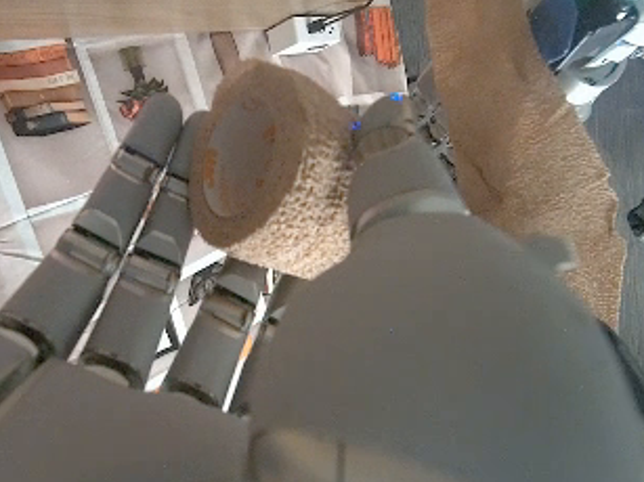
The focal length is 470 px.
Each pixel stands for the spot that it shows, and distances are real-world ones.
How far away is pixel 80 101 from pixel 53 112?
0.153 ft

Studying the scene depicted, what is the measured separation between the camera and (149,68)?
72.9 centimetres

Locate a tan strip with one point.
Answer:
(508,101)

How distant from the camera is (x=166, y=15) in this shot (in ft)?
2.207

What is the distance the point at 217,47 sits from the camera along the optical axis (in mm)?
840

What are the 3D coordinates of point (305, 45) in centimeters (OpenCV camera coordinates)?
(-4.2, -33.7, 92.1)

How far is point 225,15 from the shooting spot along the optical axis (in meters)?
0.757

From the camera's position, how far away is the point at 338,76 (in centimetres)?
108.2

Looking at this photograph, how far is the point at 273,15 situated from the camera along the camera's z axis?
849 mm

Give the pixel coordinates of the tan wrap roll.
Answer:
(267, 166)

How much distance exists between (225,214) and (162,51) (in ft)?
2.390

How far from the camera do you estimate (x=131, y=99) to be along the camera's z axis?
2.302 feet

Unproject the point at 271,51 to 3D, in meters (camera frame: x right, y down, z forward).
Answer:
(-0.106, -0.338, 0.936)

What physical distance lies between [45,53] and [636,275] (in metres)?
2.008

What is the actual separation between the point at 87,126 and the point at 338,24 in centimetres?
55.4

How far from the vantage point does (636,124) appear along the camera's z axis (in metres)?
1.832
